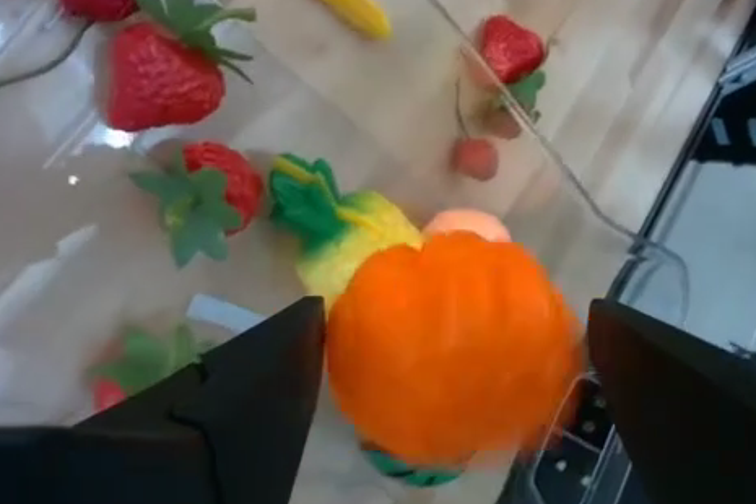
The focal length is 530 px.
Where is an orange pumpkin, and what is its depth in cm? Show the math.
Location: (456, 361)
Opposite edges: (330, 384), (570, 313)
Size in the image = √((570 - 330)² + (384 - 313)²) = 250 px
Physical size ≈ 4.6 cm
Depth = focal length × physical size / size in the image = 530 × 4.6 / 250 = 9.8 cm
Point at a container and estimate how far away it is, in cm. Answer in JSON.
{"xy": [33, 269], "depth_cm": 16.3}
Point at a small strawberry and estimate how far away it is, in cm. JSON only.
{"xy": [169, 57], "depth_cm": 15.1}
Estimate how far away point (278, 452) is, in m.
0.079
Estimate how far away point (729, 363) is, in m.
0.075
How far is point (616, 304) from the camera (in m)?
0.101
